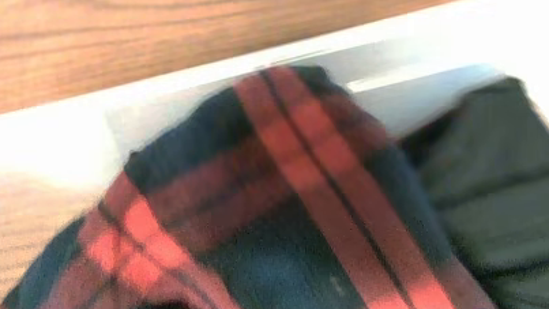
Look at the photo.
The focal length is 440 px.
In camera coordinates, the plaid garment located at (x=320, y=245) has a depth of 17.6 cm.
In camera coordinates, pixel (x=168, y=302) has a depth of 17.5 cm.
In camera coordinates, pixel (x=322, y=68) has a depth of 20.0 cm.
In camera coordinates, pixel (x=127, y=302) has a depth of 17.9 cm.
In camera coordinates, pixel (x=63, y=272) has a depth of 18.8 cm.
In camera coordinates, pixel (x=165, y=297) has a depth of 17.5 cm.
